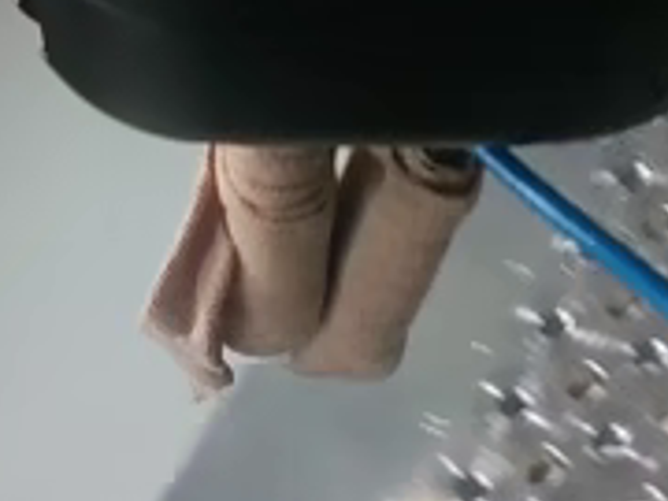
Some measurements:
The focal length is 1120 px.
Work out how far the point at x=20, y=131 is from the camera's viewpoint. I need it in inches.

About 52.3 in

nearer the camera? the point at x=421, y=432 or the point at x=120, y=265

The point at x=421, y=432

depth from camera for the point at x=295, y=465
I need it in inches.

About 9.6 in

